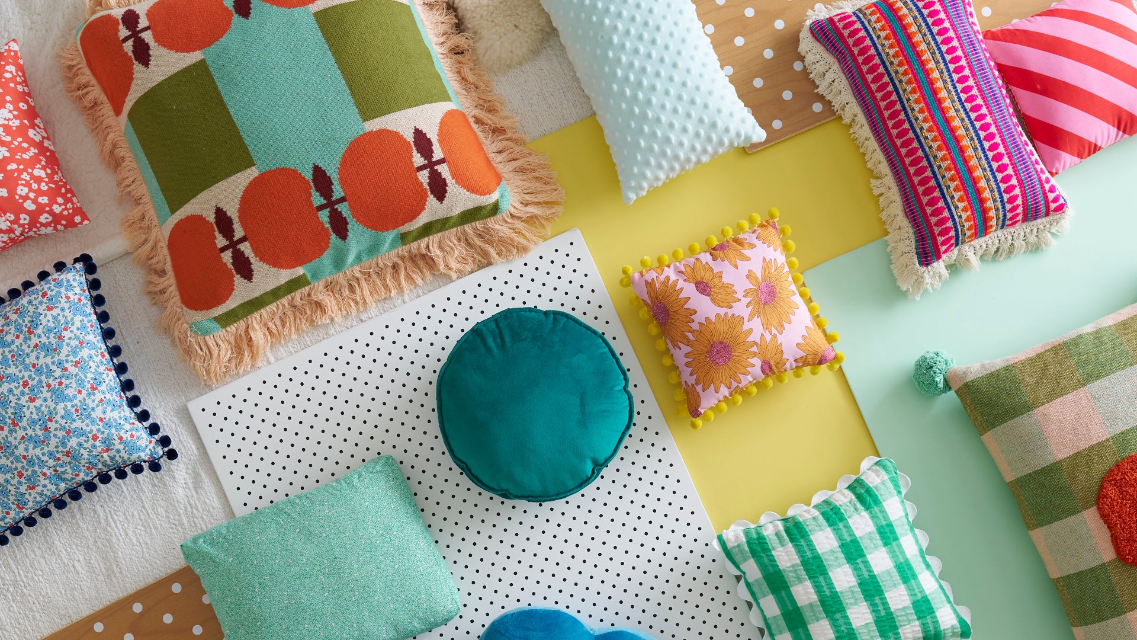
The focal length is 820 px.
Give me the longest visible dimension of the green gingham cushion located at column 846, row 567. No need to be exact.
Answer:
In the real world, the longest dimension of the green gingham cushion located at column 846, row 567 is about 40 cm.
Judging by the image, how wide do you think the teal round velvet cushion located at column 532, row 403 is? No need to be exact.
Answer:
The span of the teal round velvet cushion located at column 532, row 403 from edge to edge is 29 cm.
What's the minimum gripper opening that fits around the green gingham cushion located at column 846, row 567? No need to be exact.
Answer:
The real width of the green gingham cushion located at column 846, row 567 is roughly 28 cm.
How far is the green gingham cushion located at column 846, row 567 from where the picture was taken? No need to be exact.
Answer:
The picture puts the green gingham cushion located at column 846, row 567 at a depth of 126 cm.
